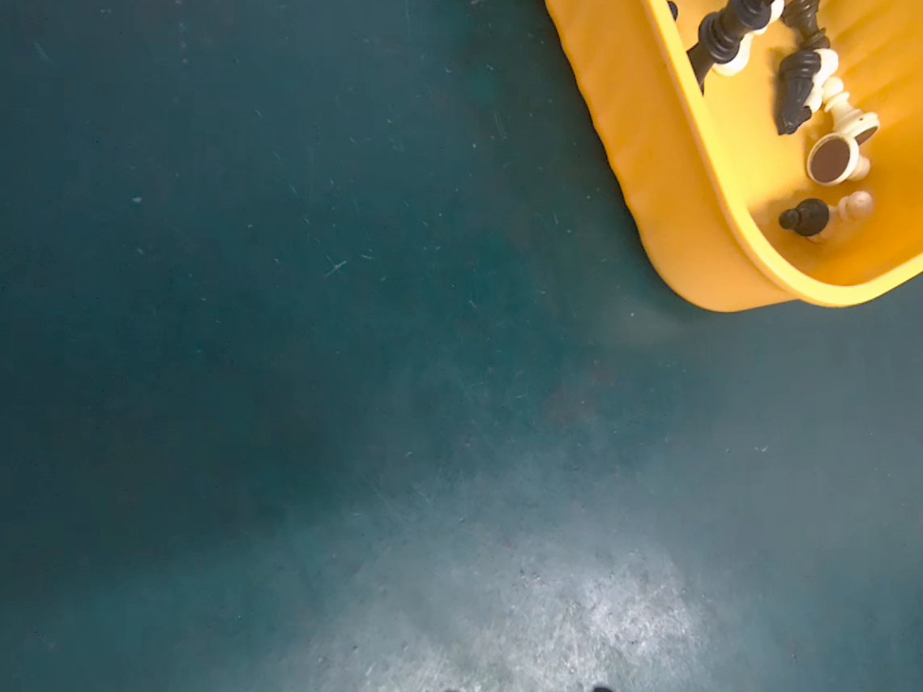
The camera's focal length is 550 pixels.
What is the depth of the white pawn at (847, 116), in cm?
26.6
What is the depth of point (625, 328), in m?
0.223
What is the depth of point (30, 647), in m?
0.151
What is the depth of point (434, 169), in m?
0.199
